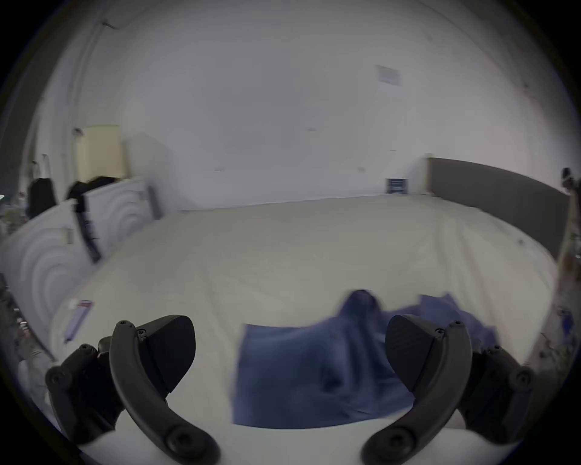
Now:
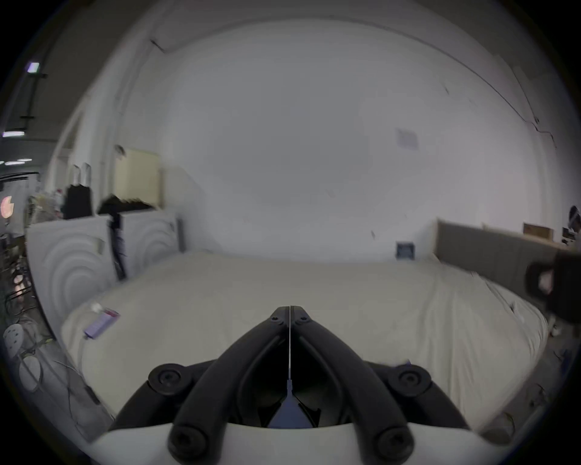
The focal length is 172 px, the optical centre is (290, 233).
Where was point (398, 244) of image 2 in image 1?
[389, 181]
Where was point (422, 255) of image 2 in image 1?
[416, 191]
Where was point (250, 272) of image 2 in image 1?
[233, 222]
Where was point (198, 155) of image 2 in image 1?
[160, 113]
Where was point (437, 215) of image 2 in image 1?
[427, 153]
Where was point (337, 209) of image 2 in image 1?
[321, 145]
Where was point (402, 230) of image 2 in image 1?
[390, 166]
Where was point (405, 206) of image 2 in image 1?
[393, 140]
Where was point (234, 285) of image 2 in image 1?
[215, 238]
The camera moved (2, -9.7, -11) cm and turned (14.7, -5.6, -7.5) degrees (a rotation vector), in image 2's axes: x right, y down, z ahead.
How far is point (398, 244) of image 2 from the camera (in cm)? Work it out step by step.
In image 1: (389, 181)
Lens distortion: too large to triangulate
Depth by eye ≈ 121.6 cm
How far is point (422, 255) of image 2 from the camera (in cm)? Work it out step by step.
In image 1: (416, 191)
Lens distortion: too large to triangulate
Depth by eye ≈ 119.3 cm
